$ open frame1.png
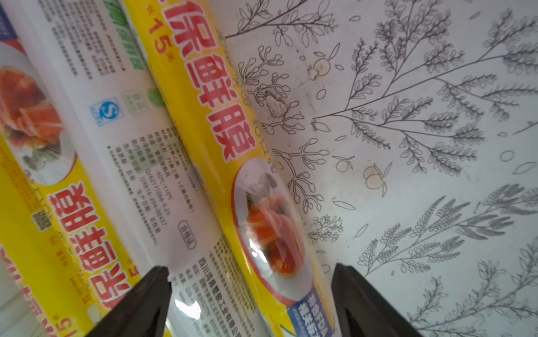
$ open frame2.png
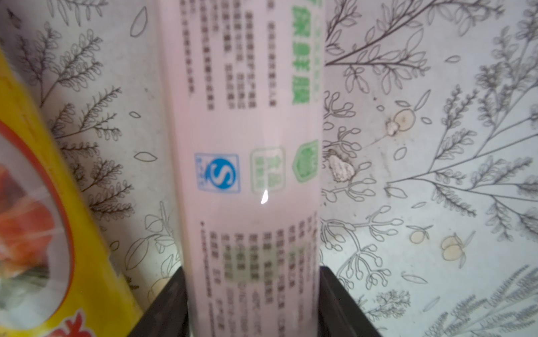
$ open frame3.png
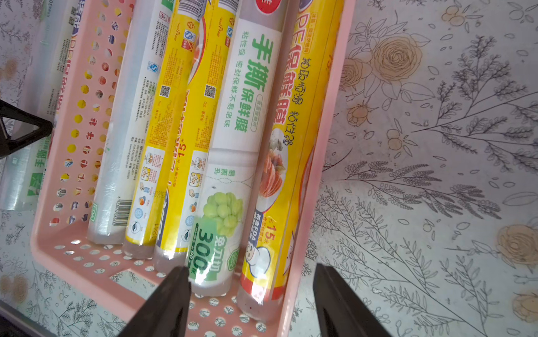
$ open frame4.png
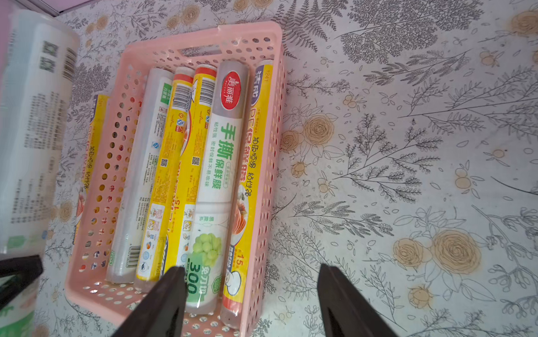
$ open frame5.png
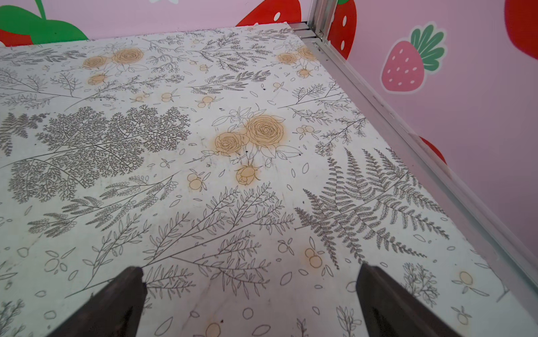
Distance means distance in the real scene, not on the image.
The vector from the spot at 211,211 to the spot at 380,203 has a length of 0.144 metres.
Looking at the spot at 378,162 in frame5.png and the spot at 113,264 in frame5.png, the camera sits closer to the spot at 113,264 in frame5.png.
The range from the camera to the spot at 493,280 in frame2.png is 0.129 metres.
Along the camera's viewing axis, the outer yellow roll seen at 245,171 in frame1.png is 0.106 metres out.
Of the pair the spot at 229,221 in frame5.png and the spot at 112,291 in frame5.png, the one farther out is the spot at 229,221 in frame5.png.
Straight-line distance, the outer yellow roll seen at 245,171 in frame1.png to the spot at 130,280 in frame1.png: 0.092 metres.
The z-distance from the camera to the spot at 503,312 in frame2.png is 0.137 metres.
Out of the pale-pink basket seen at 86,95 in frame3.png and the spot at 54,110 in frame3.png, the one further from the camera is the spot at 54,110 in frame3.png.
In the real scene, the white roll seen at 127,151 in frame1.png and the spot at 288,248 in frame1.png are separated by 0.087 metres, point to point.
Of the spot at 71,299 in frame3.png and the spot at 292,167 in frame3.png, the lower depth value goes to the spot at 292,167 in frame3.png.
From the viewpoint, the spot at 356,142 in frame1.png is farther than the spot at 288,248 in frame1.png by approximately 0.021 metres.
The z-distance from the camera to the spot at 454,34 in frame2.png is 0.091 metres.
